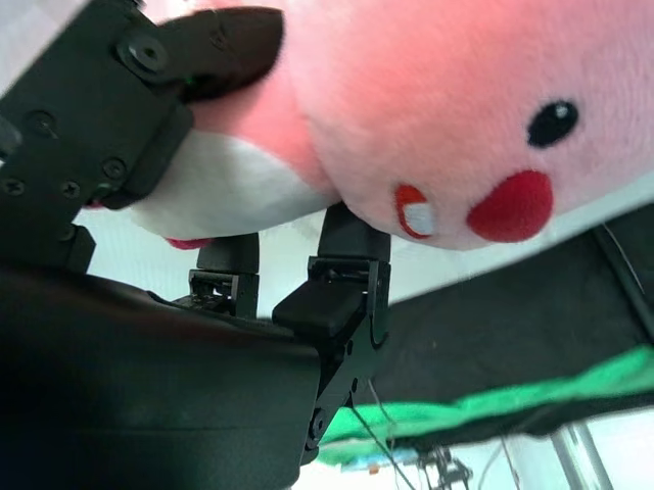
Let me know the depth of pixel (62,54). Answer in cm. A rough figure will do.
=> 6cm
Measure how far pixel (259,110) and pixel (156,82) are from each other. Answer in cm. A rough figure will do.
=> 2cm
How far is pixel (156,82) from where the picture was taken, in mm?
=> 70mm
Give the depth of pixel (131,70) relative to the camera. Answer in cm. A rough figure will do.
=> 7cm
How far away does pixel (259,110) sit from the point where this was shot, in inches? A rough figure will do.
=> 3in
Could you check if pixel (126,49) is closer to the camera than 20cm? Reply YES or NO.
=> YES
